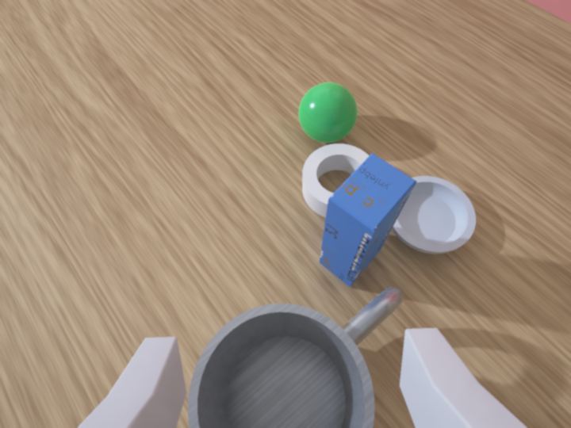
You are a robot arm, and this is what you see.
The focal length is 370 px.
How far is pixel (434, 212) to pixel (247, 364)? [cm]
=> Roughly 15.5 cm.
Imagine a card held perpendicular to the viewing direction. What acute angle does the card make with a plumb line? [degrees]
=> Roughly 63°.
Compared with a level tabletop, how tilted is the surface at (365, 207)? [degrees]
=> Roughly 0°.
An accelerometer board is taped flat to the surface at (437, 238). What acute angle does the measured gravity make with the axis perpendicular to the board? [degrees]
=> Roughly 0°.
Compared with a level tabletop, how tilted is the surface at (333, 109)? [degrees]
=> Roughly 37°.
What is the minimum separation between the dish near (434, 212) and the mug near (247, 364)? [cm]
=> Roughly 4.6 cm.
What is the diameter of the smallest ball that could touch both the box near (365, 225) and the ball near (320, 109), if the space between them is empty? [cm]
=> Roughly 6.3 cm.
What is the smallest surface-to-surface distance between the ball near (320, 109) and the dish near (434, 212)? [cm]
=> Roughly 5.2 cm.
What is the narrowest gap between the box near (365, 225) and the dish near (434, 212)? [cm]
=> Roughly 1.1 cm.
